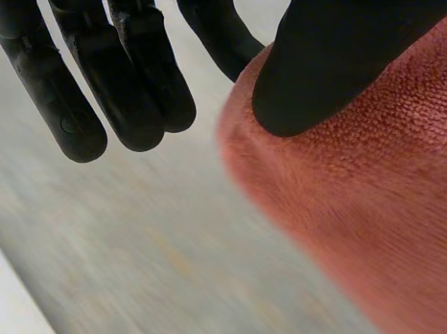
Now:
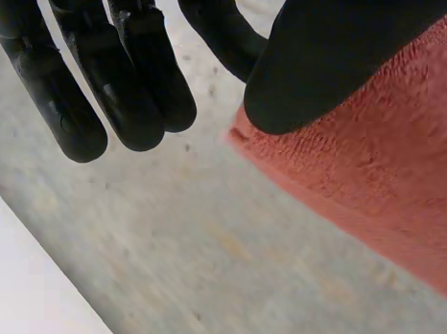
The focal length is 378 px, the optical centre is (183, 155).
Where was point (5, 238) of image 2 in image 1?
out of view
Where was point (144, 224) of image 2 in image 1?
[99, 234]
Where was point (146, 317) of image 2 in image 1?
[91, 324]
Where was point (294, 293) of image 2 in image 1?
[232, 314]
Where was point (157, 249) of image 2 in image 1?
[109, 259]
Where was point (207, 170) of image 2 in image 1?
[164, 188]
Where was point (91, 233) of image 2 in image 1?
[48, 238]
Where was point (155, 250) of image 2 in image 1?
[107, 260]
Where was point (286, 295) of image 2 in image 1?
[224, 315]
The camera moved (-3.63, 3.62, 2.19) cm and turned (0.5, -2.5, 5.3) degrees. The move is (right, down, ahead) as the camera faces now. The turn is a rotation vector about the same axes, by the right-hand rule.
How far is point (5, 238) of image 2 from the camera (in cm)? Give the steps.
In image 1: out of view, so can't triangulate
Depth by eye ≈ 62.3 cm
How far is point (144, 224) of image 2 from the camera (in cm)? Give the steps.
In image 1: (99, 234)
Lens distortion: small
Without the rotation = (99, 234) rotated by (-0.5, 2.5, -5.3) degrees = (124, 243)
Disparity in x = 124 - 144 = -20 px
Pixels from centre = 124 - 183 = -59 px
Depth = (focal length · move right - pixels from centre · move ahead) / disparity = (378 · (-3.63) - (-59) · 2.19) / (-20) = (-1372.14 - (-129.21)) / (-20) = -1242.93 / (-20) = 62.1 cm
